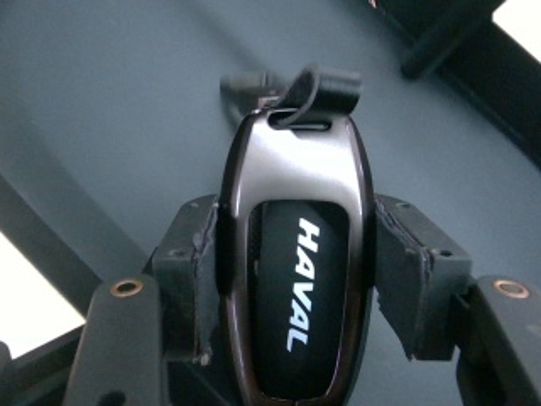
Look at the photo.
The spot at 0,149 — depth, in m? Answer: Approximately 0.131m
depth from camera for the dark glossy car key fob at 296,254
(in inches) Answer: Approximately 3.3in
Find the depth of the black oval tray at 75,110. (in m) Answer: Approximately 0.134m
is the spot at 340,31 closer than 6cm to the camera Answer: No
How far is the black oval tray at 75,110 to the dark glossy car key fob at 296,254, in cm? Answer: Approximately 10.4cm
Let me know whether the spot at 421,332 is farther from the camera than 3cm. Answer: Yes
